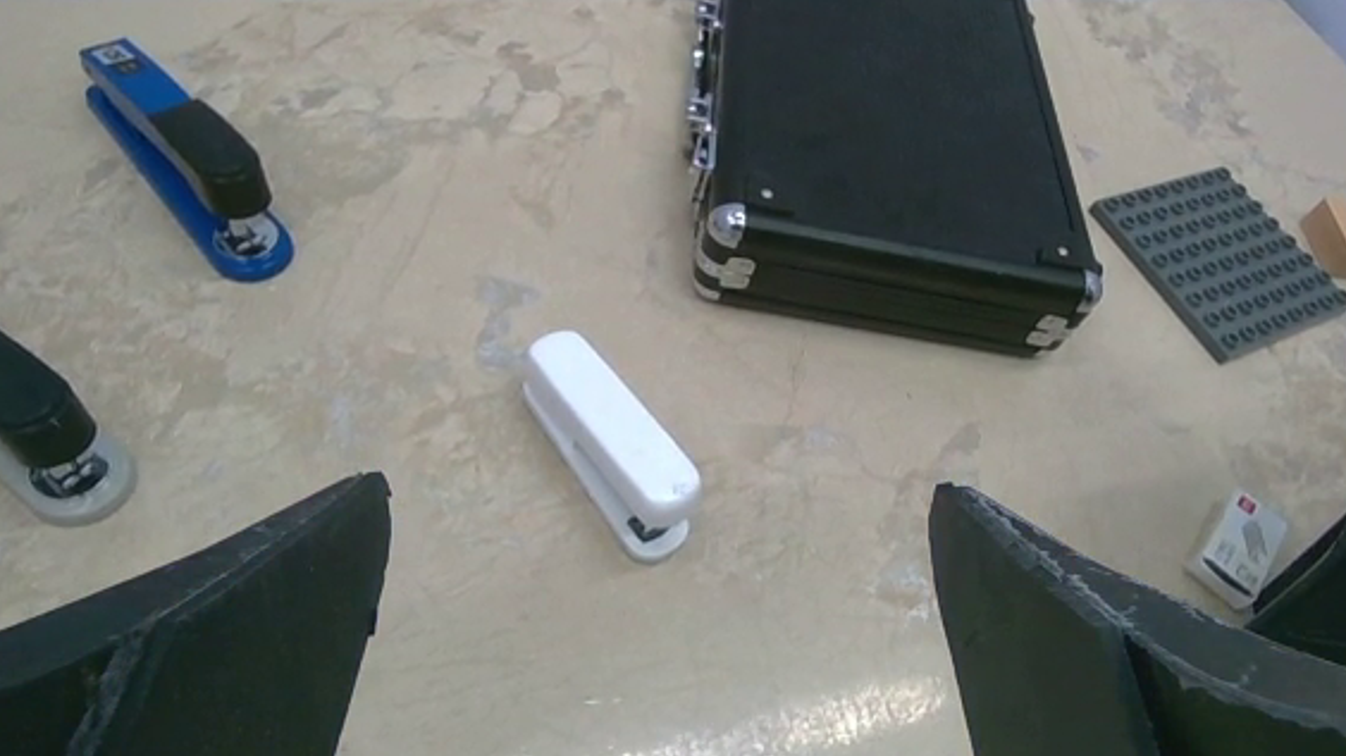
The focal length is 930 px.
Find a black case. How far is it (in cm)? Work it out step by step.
Pixel: (877, 151)
Opposite edges: (691, 98), (1067, 164)
Span in pixels = √((1067 - 691)² + (164 - 98)²) = 382 px
Actual span ≈ 21.6 cm
Depth = focal length · actual span / span in pixels = 930 · 21.6 / 382 = 52.6 cm
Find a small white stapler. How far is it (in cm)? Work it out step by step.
Pixel: (616, 449)
Opposite edges: (546, 337), (682, 541)
Span in pixels = √((682 - 546)² + (541 - 337)²) = 245 px
Actual span ≈ 10.7 cm
Depth = focal length · actual span / span in pixels = 930 · 10.7 / 245 = 40.6 cm
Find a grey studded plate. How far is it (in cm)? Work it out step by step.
Pixel: (1237, 280)
Opposite edges: (1160, 184), (1287, 334)
Span in pixels = √((1287 - 1160)² + (334 - 184)²) = 197 px
Actual span ≈ 12.4 cm
Depth = focal length · actual span / span in pixels = 930 · 12.4 / 197 = 58.5 cm
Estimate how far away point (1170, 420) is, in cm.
51.3
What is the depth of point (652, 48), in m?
0.601
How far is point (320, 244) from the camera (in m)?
0.459
